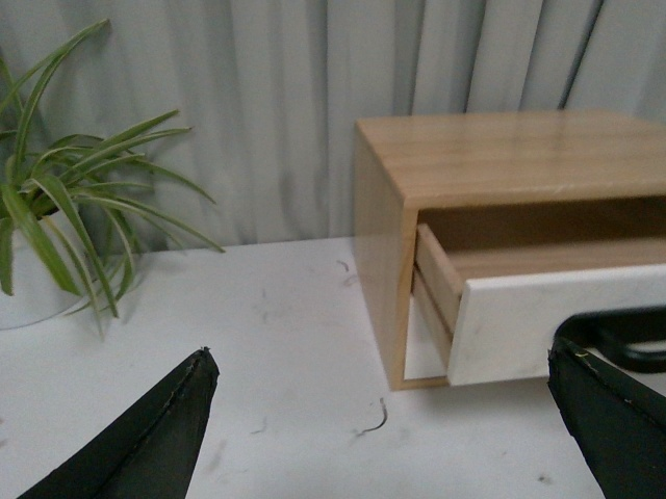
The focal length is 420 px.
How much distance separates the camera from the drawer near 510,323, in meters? 0.238 meters from the camera.
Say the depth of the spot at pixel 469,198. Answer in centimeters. About 30.4 centimeters from the camera.
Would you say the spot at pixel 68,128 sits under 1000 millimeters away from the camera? Yes.
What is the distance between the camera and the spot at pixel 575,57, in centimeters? Looks like 55.7 centimeters.
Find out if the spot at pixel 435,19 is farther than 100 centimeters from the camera No.
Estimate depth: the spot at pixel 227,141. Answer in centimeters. Looks like 57.1 centimeters.
